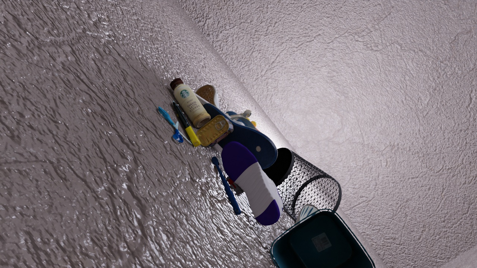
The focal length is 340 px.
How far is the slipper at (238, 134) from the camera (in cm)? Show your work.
Edges: (204, 108), (277, 149)
Actual size across the view ≈ 24.8 cm
Size in pixels = √((277 − 204)² + (149 − 108)²) = 84 px
Depth = focal length × actual size ÷ size in pixels = 340 × 24.8 ÷ 84 = 100.4 cm
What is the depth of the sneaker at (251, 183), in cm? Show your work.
Edges: (227, 143), (277, 221)
Actual size across the view ≈ 25.2 cm
Size in pixels = √((277 − 227)² + (221 − 143)²) = 93 px
Depth = focal length × actual size ÷ size in pixels = 340 × 25.2 ÷ 93 = 92.1 cm
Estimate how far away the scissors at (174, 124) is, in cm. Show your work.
Edges: (159, 106), (182, 142)
Actual size across the view ≈ 10.8 cm
Size in pixels = √((182 − 159)² + (142 − 106)²) = 43 px
Depth = focal length × actual size ÷ size in pixels = 340 × 10.8 ÷ 43 = 85.4 cm
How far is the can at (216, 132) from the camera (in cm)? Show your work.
Edges: (200, 144), (230, 121)
Actual size across the view ≈ 10.6 cm
Size in pixels = √((230 − 200)² + (144 − 121)²) = 38 px
Depth = focal length × actual size ÷ size in pixels = 340 × 10.6 ÷ 38 = 94.8 cm
